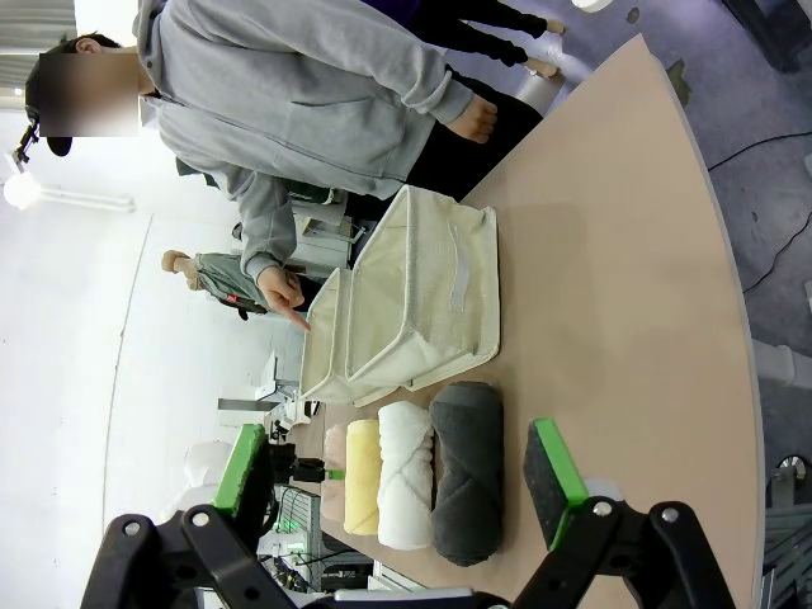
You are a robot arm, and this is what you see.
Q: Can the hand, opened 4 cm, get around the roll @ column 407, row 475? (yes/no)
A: No.
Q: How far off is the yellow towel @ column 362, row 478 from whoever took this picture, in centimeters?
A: Roughly 78.6 cm.
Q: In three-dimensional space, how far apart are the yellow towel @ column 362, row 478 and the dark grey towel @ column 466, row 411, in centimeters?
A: Roughly 36.6 cm.
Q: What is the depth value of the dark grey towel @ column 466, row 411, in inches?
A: Roughly 20.0 in.
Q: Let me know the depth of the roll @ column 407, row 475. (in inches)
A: Roughly 24.3 in.
